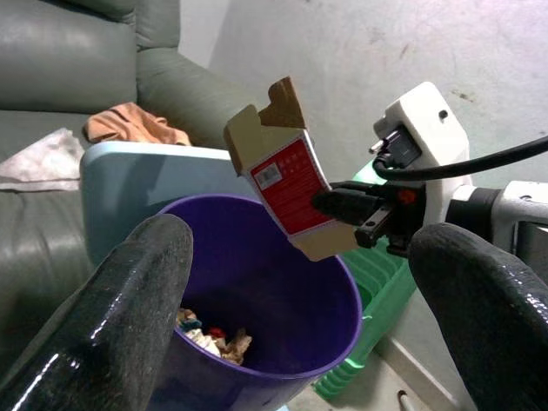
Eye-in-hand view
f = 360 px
### I want to know how far the red-and-brown carton at (289,182) is from the camera.
~0.322 m

### Is the gap between the camera and the spot at pixel (344,11) smaller than 1.9 m?
yes

### How far off is the spot at pixel (142,330) from whoever took this picture?
~0.068 m

### I want to know how far the spot at pixel (365,213) is from the red-and-brown carton at (289,182).
~0.097 m

### Where along the depth axis is the spot at pixel (508,293), counting from the camera?
~0.065 m

### Tell me if the spot at pixel (444,266) is beyond 0.04 m from the camera.
yes

### At what distance from the camera does the spot at pixel (365,213) appear?
~0.243 m

